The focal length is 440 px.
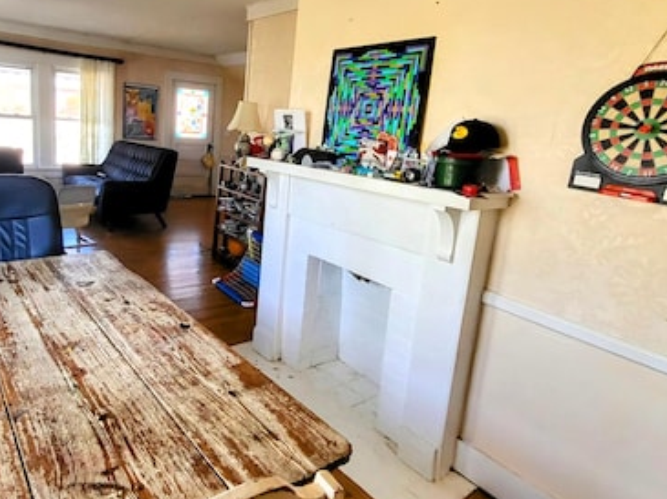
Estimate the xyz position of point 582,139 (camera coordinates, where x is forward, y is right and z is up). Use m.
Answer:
(1.55, 0.75, 0.36)

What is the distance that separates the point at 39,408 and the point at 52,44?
595 cm

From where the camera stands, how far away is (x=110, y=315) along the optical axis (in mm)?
1279

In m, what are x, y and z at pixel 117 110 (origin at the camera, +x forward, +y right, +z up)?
(5.76, -3.18, 2.04)

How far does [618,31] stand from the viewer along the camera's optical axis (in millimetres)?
1449

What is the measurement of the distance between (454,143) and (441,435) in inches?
44.2

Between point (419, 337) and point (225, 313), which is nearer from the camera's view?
point (419, 337)

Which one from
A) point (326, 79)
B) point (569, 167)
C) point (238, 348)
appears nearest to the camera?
point (569, 167)

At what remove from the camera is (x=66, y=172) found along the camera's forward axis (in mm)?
5265

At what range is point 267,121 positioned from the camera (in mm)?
3817

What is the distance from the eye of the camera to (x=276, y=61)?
3.67 m

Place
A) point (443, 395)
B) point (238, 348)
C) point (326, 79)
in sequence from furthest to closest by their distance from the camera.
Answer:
point (238, 348) > point (326, 79) > point (443, 395)

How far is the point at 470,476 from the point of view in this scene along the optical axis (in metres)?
1.99

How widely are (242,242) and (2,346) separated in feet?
9.30

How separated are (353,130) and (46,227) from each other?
152cm

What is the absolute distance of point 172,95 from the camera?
6.35 metres

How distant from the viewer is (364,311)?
251 cm

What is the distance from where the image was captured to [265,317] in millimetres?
2553

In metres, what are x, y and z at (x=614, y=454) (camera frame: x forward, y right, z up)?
(1.64, 0.82, -0.61)

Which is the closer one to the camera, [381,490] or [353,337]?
[381,490]

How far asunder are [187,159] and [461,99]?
5.91 meters

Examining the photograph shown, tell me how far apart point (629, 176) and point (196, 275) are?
9.93 feet

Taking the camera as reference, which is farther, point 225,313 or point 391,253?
point 225,313
